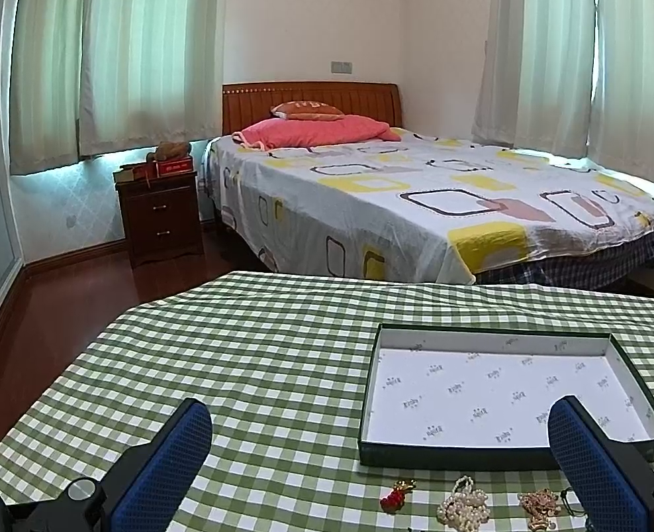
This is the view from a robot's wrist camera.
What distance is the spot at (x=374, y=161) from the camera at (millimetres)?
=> 1591
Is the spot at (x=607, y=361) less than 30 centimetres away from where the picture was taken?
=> No
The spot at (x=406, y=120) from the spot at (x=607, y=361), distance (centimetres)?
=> 280
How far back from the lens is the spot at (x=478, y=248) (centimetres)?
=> 75
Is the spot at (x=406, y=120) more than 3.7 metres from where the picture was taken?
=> No
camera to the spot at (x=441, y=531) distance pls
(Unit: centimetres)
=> 27
